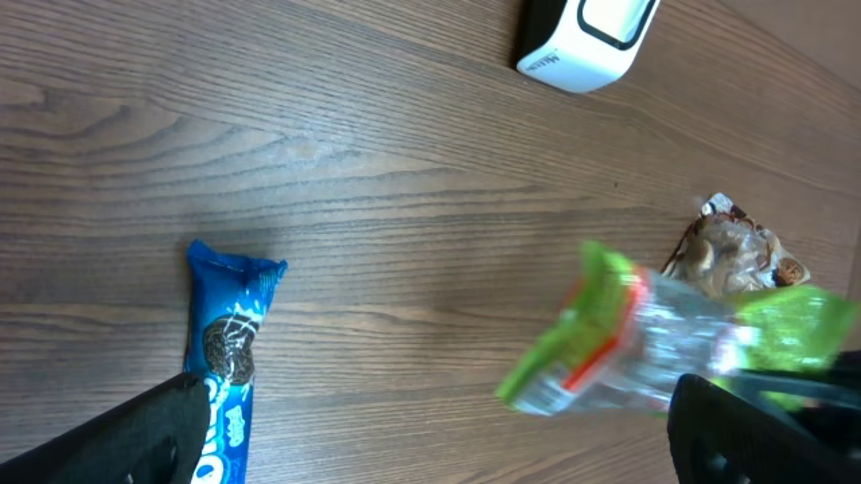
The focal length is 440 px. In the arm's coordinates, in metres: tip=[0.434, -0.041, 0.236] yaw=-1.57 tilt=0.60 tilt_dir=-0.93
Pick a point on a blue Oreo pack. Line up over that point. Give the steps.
Blue Oreo pack: pixel (237, 280)
Where the gripper would land: (266, 259)
Gap right in the picture ≈ -0.020 m
Gap up in the picture ≈ -0.010 m
Picture right, in the arm's axes = (cos(yaw), sin(yaw)) = (cos(-1.57), sin(-1.57)) = (0.001, -1.000)
Picture up, in the arm's axes = (-sin(yaw), cos(yaw)) = (1.000, 0.001)
Move = gap right × picture right + gap up × picture up = -0.020 × (0.001, -1.000) + (-0.010) × (1.000, 0.001) = (-0.010, 0.020) m
Goal = tip + move = (0.434, -0.041) + (-0.010, 0.020) = (0.424, -0.021) m
Distance to move = √((-0.010)² + 0.020²) = 0.022 m
Lined up to begin with (within 0.02 m)? 0.022 ≥ 0.02, so no
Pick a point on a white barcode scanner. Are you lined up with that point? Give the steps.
White barcode scanner: pixel (581, 34)
Where the gripper would land: (266, 259)
Gap right in the picture ≈ 0.229 m
Gap up in the picture ≈ 0.172 m
Picture right, in the arm's axes = (cos(yaw), sin(yaw)) = (cos(-1.57), sin(-1.57)) = (0.001, -1.000)
Picture up, in the arm's axes = (-sin(yaw), cos(yaw)) = (1.000, 0.001)
Move = gap right × picture right + gap up × picture up = 0.229 × (0.001, -1.000) + 0.172 × (1.000, 0.001) = (0.172, -0.229) m
Goal = tip + move = (0.434, -0.041) + (0.172, -0.229) = (0.606, -0.270) m
Distance to move = √(0.172² + (-0.229)²) = 0.286 m
Lined up (within 0.02 m)? 0.286 ≥ 0.02, so no
